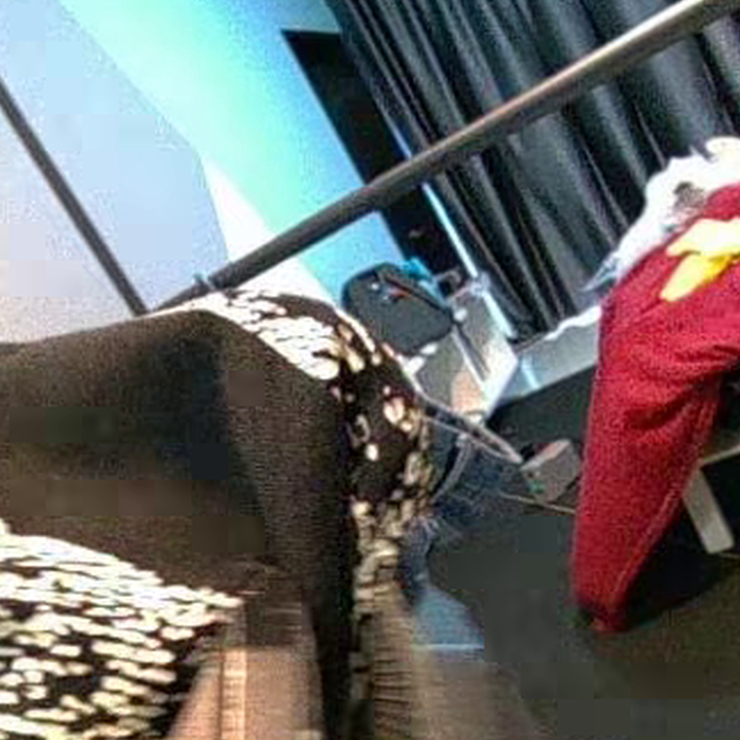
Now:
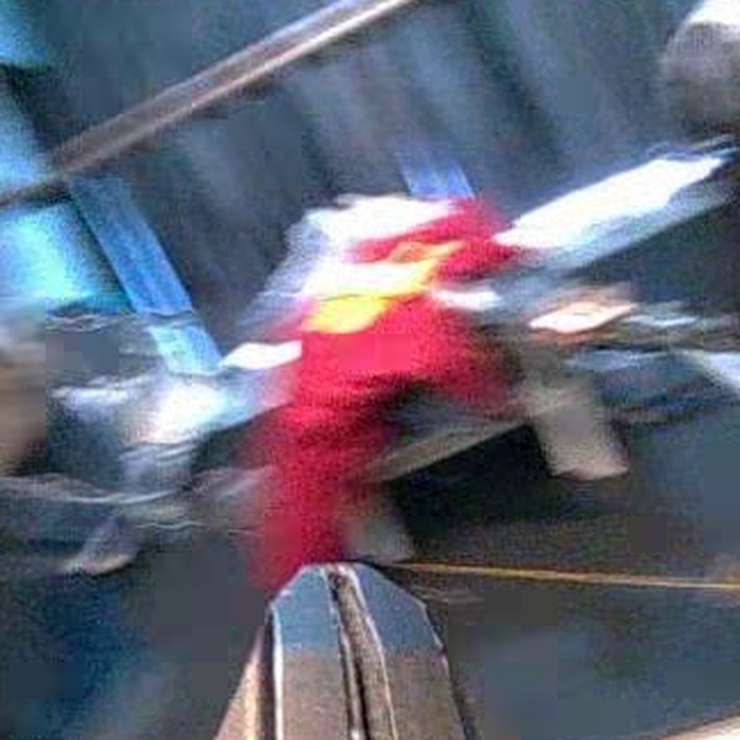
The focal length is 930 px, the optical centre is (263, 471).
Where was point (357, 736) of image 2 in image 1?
moved
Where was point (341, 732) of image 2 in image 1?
moved
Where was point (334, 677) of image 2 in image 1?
moved
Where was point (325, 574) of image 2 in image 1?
on the gripper
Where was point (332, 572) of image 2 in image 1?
on the gripper
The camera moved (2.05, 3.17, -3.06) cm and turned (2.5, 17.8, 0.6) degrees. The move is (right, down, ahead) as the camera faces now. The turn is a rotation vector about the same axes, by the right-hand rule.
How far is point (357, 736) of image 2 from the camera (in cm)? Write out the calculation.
In image 1: it moved, so can't triangulate
Estimated depth ≈ 7.8 cm
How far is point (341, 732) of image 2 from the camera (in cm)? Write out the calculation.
In image 1: it moved, so can't triangulate
Estimated depth ≈ 7.8 cm
